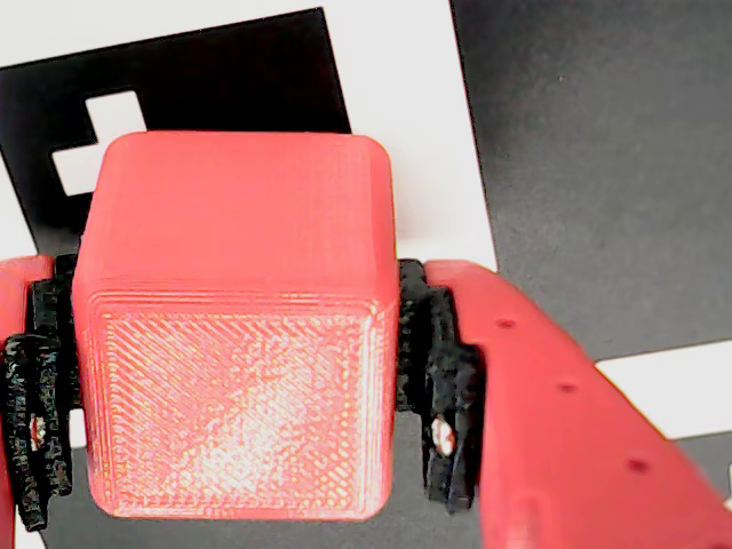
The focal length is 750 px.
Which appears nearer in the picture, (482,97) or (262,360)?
(262,360)

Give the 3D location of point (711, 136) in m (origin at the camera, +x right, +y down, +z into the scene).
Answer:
(0.064, -0.027, 0.147)

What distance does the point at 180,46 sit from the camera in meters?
0.122

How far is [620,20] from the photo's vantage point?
137mm

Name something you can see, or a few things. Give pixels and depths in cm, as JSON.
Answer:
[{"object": "red cube", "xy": [233, 343], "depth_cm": 9.8}]

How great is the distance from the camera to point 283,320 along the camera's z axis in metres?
0.097

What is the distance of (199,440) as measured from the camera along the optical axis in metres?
0.103

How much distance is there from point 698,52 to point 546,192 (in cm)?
4.0

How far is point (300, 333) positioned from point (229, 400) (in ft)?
0.047

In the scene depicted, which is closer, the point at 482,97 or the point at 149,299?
the point at 149,299

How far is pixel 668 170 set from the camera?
15.0cm

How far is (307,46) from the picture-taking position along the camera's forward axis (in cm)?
12.3

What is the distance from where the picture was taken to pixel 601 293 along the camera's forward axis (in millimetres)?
162

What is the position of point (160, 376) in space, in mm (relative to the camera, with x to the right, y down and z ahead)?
(-31, 14, 99)

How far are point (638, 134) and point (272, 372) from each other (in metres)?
0.090

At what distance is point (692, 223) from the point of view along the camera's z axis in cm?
15.5
